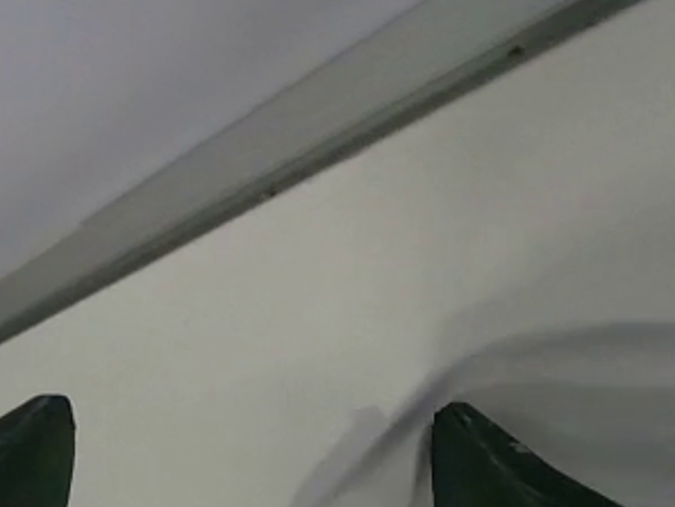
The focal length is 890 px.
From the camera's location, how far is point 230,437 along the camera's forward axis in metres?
0.243

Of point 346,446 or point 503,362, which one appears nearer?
point 503,362

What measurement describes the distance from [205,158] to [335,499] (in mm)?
112

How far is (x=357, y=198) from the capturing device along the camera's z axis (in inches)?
8.52

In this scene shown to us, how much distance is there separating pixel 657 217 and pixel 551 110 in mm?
31

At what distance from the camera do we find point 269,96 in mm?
252

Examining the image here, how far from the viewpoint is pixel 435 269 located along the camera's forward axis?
0.650 feet

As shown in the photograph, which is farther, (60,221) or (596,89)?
(60,221)

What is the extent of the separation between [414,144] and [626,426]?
0.078 metres

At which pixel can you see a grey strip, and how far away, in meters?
(471,39), 0.202 meters

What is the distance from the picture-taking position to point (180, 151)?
0.279 m

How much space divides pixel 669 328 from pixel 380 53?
0.326 ft

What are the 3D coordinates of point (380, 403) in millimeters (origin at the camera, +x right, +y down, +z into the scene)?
(10, 35, 206)

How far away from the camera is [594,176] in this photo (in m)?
0.173

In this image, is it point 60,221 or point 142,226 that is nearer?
point 142,226

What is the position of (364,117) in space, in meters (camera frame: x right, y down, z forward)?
(0.006, -0.033, 0.224)

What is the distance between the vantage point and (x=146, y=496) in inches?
10.56

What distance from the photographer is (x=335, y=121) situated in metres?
0.231
